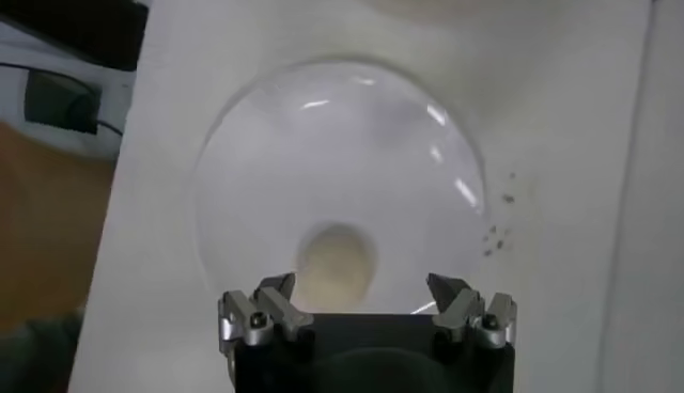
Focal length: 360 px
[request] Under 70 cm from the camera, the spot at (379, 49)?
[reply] Yes.
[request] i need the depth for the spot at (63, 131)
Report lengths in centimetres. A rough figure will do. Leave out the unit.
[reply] 87
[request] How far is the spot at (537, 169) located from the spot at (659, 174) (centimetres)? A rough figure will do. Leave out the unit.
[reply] 15
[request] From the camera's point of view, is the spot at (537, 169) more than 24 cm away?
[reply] Yes.
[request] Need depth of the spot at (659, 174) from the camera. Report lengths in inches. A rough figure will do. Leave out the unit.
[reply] 17
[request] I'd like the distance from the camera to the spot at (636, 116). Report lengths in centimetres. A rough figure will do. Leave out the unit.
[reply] 43
